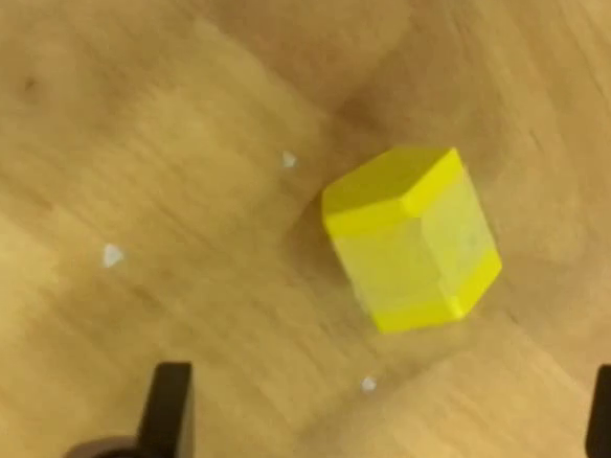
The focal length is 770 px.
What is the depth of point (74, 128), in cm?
20.4
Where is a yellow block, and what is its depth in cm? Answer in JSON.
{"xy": [411, 249], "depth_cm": 19.8}
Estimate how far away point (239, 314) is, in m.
0.236
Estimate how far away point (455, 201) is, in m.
0.200
